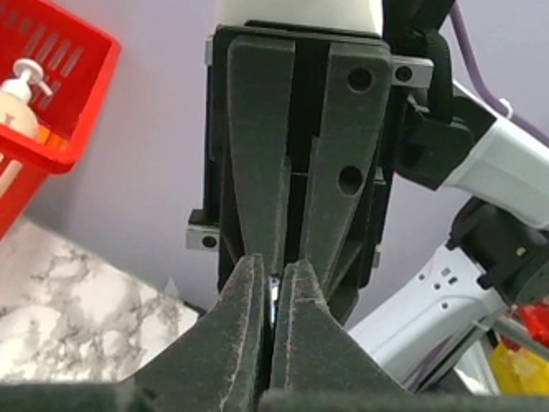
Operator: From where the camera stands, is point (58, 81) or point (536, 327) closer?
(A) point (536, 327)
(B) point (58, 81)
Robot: B
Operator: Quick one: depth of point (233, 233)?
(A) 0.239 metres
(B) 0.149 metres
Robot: A
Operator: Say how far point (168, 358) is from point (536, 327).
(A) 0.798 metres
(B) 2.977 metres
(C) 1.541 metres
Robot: C
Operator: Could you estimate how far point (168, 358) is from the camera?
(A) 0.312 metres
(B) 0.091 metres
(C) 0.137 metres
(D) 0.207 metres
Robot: B
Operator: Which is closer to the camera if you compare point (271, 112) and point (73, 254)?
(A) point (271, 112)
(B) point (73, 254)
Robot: A
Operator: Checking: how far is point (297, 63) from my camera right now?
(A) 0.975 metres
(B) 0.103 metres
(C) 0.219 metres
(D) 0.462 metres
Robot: C
